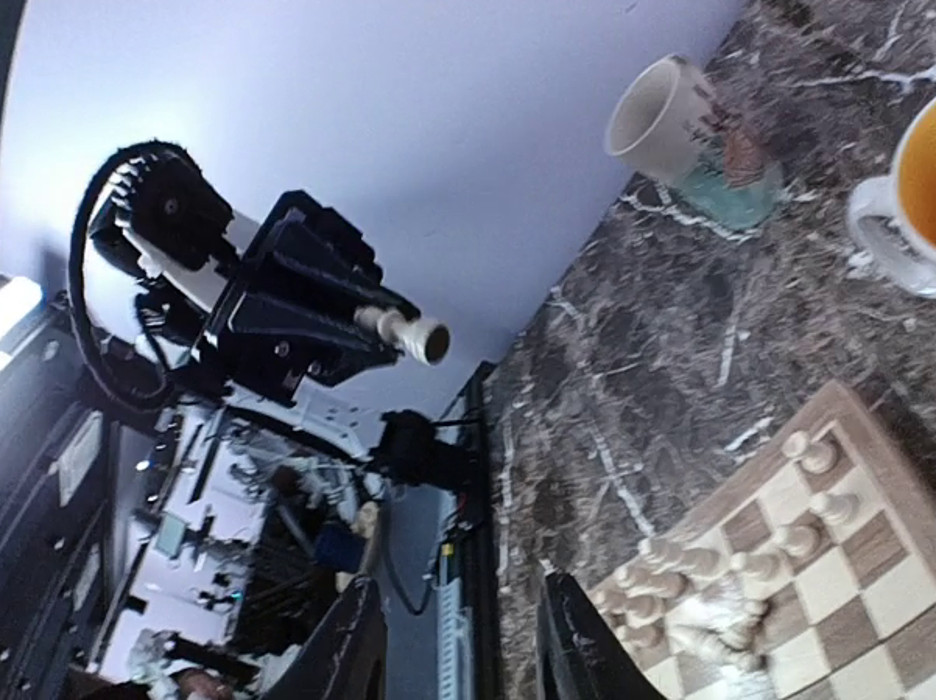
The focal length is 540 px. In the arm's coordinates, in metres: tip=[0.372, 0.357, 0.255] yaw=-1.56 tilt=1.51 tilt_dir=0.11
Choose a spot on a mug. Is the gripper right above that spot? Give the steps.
Mug: pixel (672, 131)
Going straight down, the gripper lands at: (904, 655)
Gap right in the image ≈ 0.103 m, after correcting for the viewing angle (in raw pixels, the point is left of the landing spot)
Gap up in the image ≈ 0.315 m
Image right, in the arm's axes = (cos(yaw), sin(yaw)) = (cos(-1.56), sin(-1.56)) = (0.011, -1.000)
Image up, in the arm's axes = (-sin(yaw), cos(yaw)) = (1.000, 0.011)
Move = gap right × image right + gap up × image up = 0.103 × (0.011, -1.000) + 0.315 × (1.000, 0.011) = (0.316, -0.100) m
Target = tip + move = (0.372, 0.357) + (0.316, -0.100) = (0.688, 0.257) m
Length of the move = √(0.316² + (-0.100)²) = 0.331 m
Lined up (within 0.02 m)? 0.331 ≥ 0.02, so no
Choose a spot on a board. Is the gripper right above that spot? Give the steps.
Board: pixel (869, 618)
Going straight down, the gripper lands at: (904, 655)
Gap right in the image ≈ 0.000 m
Gap up in the image ≈ 0.022 m
Image right, in the arm's axes = (cos(yaw), sin(yaw)) = (cos(-1.56), sin(-1.56)) = (0.011, -1.000)
Image up, in the arm's axes = (-sin(yaw), cos(yaw)) = (1.000, 0.011)
Move = gap right × image right + gap up × image up = 0.000 × (0.011, -1.000) + 0.022 × (1.000, 0.011) = (0.022, 0.000) m
Target = tip + move = (0.372, 0.357) + (0.022, 0.000) = (0.394, 0.357) m
Length of the move = √(0.022² + 0.000²) = 0.022 m
Lined up (within 0.02 m)? 0.022 ≥ 0.02, so no
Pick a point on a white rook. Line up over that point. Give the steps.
White rook: pixel (818, 458)
Going straight down, the gripper lands at: (904, 655)
Gap right in the image ≈ 0.019 m, after correcting for the viewing angle (in raw pixels, the point is left of the landing spot)
Gap up in the image ≈ 0.109 m
Image right, in the arm's axes = (cos(yaw), sin(yaw)) = (cos(-1.56), sin(-1.56)) = (0.011, -1.000)
Image up, in the arm's axes = (-sin(yaw), cos(yaw)) = (1.000, 0.011)
Move = gap right × image right + gap up × image up = 0.019 × (0.011, -1.000) + 0.109 × (1.000, 0.011) = (0.109, -0.018) m
Target = tip + move = (0.372, 0.357) + (0.109, -0.018) = (0.481, 0.339) m
Length of the move = √(0.109² + (-0.018)²) = 0.110 m
Lined up before moving (within 0.02 m)? 0.110 ≥ 0.02, so no
